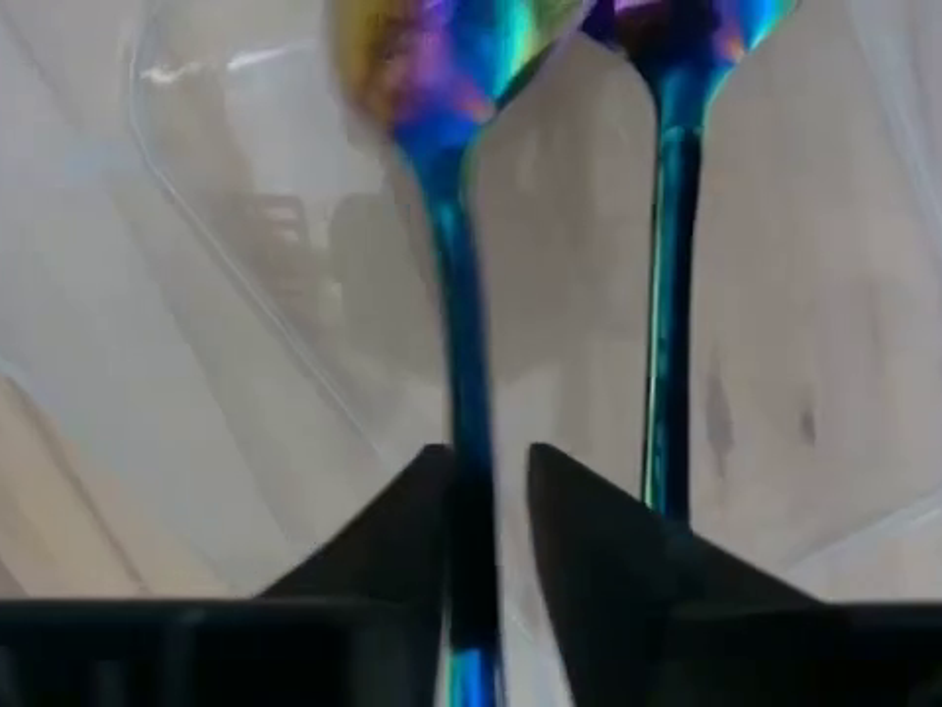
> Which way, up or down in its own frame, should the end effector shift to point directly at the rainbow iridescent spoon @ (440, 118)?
up
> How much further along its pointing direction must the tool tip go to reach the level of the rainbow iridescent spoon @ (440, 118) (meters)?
0.007 meters
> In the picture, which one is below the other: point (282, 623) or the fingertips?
point (282, 623)
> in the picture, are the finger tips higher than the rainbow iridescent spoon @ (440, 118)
no
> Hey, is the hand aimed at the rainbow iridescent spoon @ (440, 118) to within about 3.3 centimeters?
no
